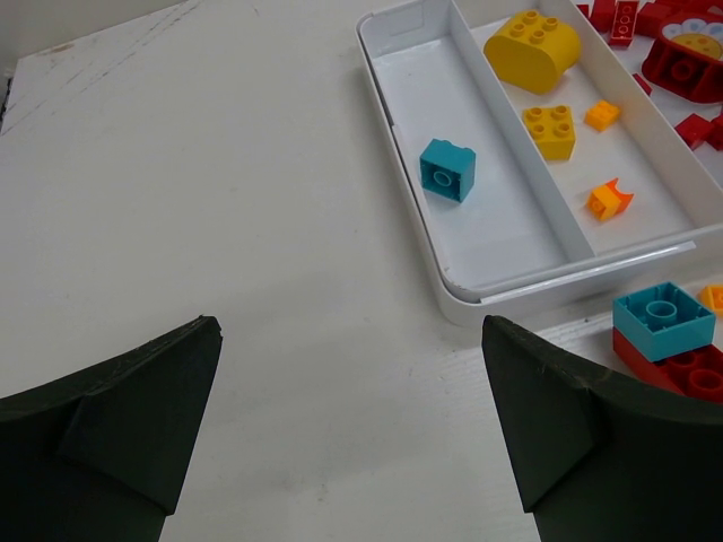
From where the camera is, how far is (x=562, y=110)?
302 mm

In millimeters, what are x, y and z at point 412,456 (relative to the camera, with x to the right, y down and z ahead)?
(27, 100, 246)

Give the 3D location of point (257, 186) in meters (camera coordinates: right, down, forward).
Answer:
(-0.086, -0.072, 0.353)

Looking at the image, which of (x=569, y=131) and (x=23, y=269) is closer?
(x=569, y=131)

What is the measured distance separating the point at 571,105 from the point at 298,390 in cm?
28.2

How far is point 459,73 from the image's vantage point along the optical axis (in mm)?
361

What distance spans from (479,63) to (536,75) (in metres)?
0.04

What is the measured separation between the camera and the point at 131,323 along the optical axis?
12.50 inches

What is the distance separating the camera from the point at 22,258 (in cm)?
36.5

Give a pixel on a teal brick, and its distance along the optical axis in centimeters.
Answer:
(446, 171), 28.8 centimeters

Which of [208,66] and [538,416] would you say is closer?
[538,416]

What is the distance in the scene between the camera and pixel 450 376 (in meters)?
0.26

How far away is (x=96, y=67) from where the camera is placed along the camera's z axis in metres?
0.47

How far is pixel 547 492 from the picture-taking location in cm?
9.8

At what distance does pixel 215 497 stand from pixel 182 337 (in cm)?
17.5

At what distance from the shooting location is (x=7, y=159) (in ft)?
1.40

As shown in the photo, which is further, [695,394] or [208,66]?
[208,66]

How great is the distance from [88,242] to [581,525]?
392mm
